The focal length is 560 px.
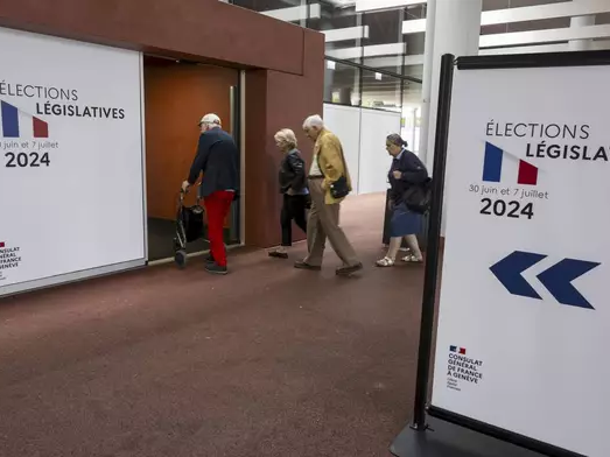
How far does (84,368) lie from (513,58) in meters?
2.80

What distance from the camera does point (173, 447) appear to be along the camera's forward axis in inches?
97.9

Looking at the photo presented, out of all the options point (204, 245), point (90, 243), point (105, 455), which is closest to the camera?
point (105, 455)

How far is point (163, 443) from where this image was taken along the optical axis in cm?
251

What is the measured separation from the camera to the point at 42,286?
4814 millimetres

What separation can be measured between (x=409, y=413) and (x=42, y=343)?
7.86 ft

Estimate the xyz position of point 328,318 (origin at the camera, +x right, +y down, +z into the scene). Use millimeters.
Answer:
(177, 685, 4235)

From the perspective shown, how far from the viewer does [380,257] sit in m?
6.49

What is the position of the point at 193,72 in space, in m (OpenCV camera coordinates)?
(-1.49, -2.08, 7.45)

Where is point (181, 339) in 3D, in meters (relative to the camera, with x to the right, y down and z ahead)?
(-0.83, 0.75, 3.76)

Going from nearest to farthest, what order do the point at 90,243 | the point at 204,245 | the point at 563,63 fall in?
the point at 563,63 < the point at 90,243 < the point at 204,245

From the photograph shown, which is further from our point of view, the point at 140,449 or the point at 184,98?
the point at 184,98

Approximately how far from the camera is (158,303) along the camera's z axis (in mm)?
4530

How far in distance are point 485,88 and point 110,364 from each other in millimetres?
2601

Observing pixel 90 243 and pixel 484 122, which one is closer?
pixel 484 122

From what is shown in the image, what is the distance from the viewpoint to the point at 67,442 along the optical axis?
2507mm

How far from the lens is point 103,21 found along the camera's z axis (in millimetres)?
4670

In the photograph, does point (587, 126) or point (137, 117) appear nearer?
point (587, 126)

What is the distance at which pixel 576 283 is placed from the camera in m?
2.05

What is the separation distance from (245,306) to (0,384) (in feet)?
6.19

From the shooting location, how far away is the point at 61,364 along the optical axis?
333 cm

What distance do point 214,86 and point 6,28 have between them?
3.17 m

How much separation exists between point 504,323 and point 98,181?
4.03 metres
